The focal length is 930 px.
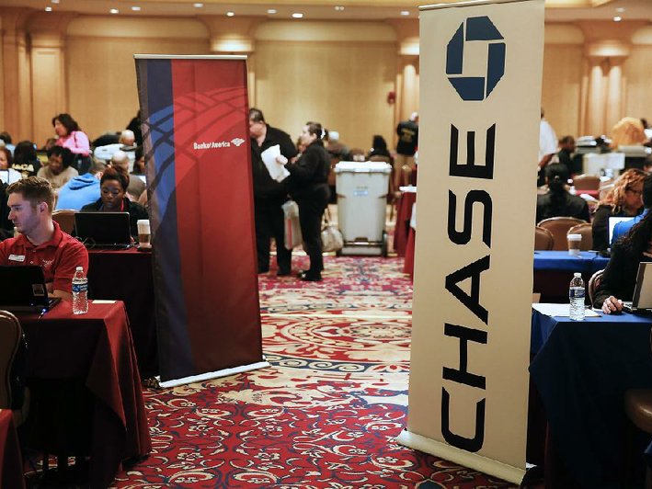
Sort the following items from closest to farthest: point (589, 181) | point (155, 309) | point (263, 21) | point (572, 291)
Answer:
1. point (572, 291)
2. point (155, 309)
3. point (589, 181)
4. point (263, 21)

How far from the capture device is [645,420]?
3.72 metres

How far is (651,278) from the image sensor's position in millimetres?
4067

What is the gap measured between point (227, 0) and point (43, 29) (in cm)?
482

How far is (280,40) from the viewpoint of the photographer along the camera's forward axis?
1858 centimetres

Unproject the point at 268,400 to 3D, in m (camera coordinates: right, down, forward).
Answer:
(-0.33, 0.90, 5.36)

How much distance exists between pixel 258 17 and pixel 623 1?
6817 mm

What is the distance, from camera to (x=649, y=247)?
4.42 m

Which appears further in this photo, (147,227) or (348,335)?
(348,335)

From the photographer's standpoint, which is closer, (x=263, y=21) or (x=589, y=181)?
(x=589, y=181)

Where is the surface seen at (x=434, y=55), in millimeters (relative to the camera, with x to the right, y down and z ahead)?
(502, -873, 4271)

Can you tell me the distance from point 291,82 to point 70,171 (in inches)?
408

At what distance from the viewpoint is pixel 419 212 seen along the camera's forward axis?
4.43m

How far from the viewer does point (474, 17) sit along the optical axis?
161 inches

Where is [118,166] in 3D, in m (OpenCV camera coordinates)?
(-1.49, -0.56, 6.66)

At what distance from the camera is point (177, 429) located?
15.9ft

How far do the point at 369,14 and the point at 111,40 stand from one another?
5431 mm

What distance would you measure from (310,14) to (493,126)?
45.4 feet

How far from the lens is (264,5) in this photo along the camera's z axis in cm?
1557

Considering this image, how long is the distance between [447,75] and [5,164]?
6.69m

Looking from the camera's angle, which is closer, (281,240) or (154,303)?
(154,303)

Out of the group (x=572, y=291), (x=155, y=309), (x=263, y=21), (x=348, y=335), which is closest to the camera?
(x=572, y=291)

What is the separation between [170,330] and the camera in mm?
5572
